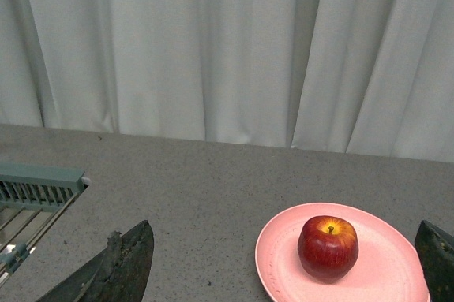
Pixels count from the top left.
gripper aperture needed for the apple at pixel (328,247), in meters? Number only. 0.073
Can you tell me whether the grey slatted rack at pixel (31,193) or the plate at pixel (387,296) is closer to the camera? plate
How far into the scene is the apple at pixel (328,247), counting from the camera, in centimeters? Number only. 37.6
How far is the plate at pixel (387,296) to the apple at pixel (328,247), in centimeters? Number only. 11.0
